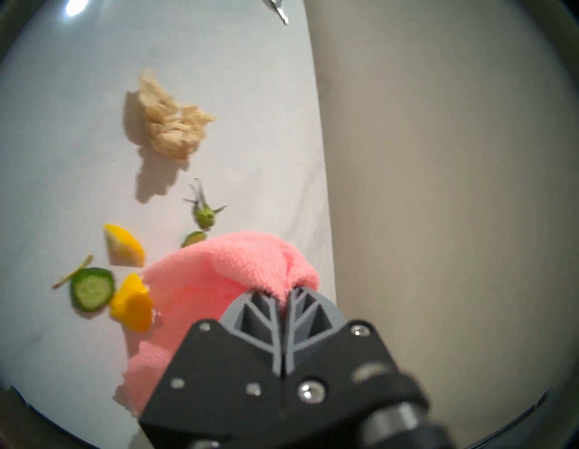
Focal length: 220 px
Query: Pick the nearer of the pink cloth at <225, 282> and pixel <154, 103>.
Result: The pink cloth at <225, 282>, by the look of it.
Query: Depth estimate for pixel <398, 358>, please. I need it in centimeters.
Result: Approximately 86.0 centimeters.
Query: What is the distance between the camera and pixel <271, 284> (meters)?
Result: The camera is 0.100 meters from pixel <271, 284>.
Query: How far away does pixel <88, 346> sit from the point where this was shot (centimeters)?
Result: I'd estimate 10.4 centimeters.
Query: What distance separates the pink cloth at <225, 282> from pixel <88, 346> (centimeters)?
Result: That's roughly 9.5 centimeters.
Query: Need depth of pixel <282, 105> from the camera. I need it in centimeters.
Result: Roughly 41.6 centimeters from the viewpoint.
